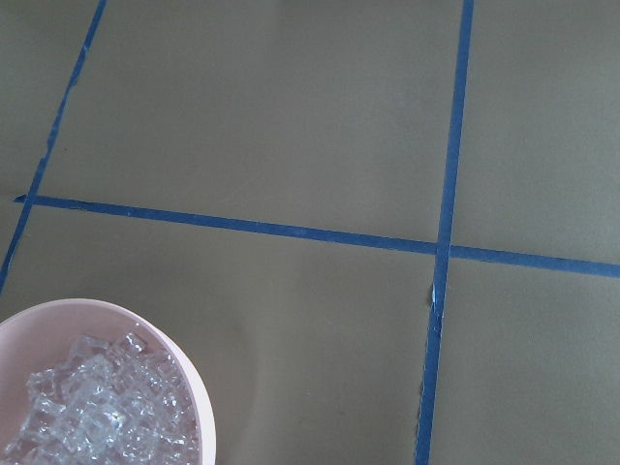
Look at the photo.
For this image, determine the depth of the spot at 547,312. ~13.5 inches
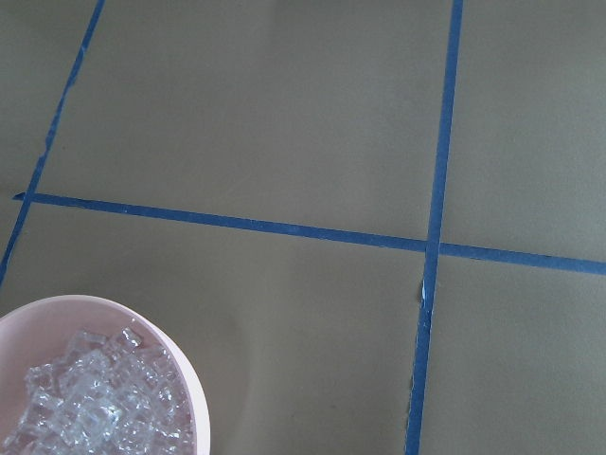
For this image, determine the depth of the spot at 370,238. ~15.0 inches
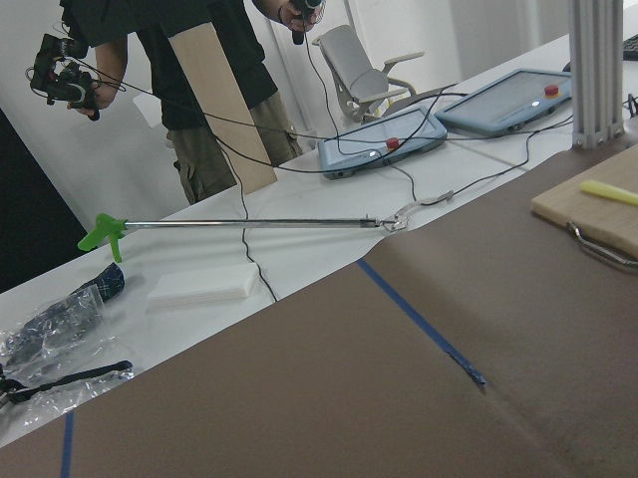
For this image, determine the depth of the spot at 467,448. ~14.5 inches
